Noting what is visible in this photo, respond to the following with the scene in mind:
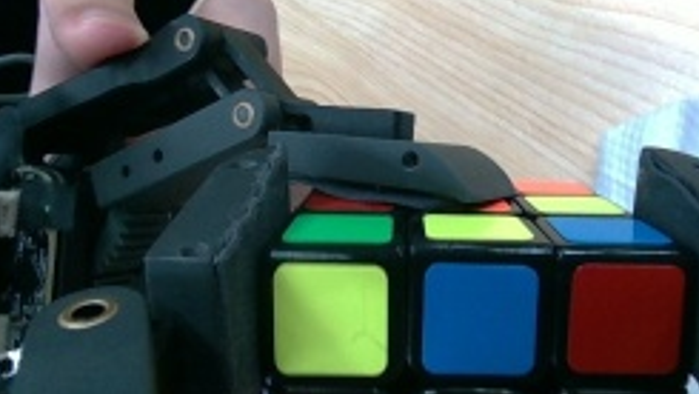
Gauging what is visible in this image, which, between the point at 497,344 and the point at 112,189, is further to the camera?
the point at 112,189

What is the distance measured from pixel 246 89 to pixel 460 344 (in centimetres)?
6.5

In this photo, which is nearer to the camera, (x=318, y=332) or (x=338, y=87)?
(x=318, y=332)

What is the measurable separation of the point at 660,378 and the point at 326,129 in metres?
0.07

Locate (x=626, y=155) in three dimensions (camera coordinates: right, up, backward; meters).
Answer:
(0.093, 0.014, -0.200)

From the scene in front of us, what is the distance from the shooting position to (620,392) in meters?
0.08

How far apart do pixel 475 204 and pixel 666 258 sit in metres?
0.04

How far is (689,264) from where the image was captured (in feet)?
0.25

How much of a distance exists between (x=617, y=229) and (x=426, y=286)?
0.093 feet

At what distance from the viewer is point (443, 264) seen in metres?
0.08

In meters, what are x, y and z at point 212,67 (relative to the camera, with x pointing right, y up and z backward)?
(-0.028, 0.027, -0.130)

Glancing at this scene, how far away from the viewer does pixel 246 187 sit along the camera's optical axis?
8.3 cm

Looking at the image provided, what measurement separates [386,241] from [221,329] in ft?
0.07

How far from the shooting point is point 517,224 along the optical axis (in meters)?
0.09

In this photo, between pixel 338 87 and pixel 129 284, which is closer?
pixel 129 284

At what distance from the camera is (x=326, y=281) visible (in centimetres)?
7.9

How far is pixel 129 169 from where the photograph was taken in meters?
0.14

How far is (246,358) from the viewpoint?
0.08 metres

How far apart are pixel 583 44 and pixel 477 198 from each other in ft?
0.51

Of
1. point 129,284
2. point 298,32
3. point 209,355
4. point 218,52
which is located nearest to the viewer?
point 209,355

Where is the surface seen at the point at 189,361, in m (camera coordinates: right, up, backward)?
(-0.017, -0.018, -0.071)

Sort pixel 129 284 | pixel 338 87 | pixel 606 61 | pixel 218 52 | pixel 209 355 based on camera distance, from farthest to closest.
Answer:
pixel 338 87, pixel 606 61, pixel 129 284, pixel 218 52, pixel 209 355

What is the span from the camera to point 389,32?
316 millimetres
